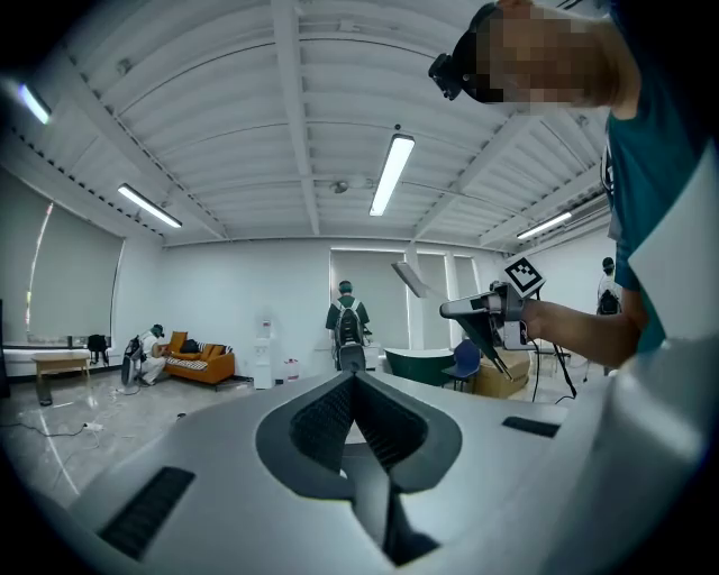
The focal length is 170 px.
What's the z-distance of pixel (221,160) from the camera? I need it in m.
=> 1.34 m
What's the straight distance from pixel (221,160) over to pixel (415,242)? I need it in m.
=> 3.62 m
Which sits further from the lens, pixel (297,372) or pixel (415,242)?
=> pixel (415,242)
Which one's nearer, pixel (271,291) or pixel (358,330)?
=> pixel (358,330)
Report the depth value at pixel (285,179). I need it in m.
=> 1.76 m
